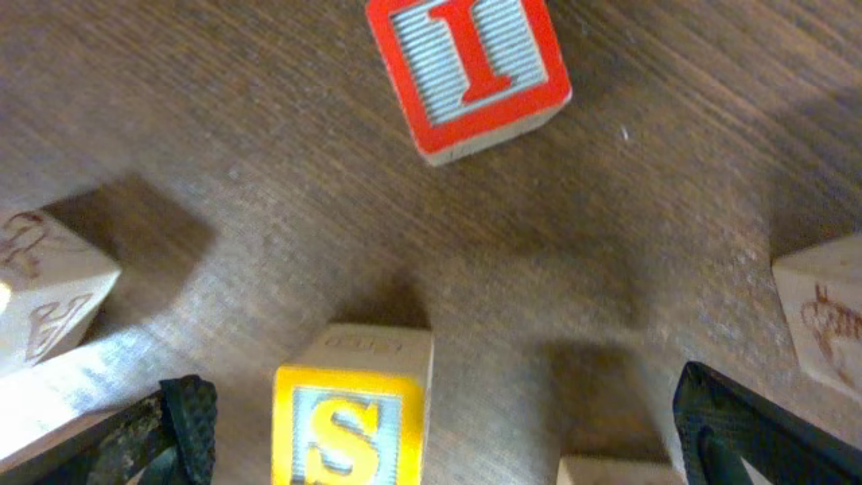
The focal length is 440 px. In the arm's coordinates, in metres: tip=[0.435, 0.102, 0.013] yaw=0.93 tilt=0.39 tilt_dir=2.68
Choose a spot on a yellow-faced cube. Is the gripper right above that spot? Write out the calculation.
Yellow-faced cube: at (354, 388)
Spot straight below the gripper: (427, 398)
Offset right in the image ≈ -0.014 m
Offset up in the image ≈ 0.006 m
Image right, in the arm's axes = (cos(yaw), sin(yaw)) = (cos(0.93), sin(0.93)) = (0.598, 0.802)
Image up, in the arm's axes = (-sin(yaw), cos(yaw)) = (-0.802, 0.598)
Move = offset right * image right + offset up * image up = -0.014 * (0.598, 0.802) + 0.006 * (-0.802, 0.598) = (-0.013, -0.008) m
New position = tip + move = (0.435, 0.102) + (-0.013, -0.008) = (0.422, 0.094) m
Distance to move = sqrt((-0.013)^2 + (-0.008)^2) = 0.015 m
Lined up (within 0.02 m)? 0.015 < 0.02, so yes
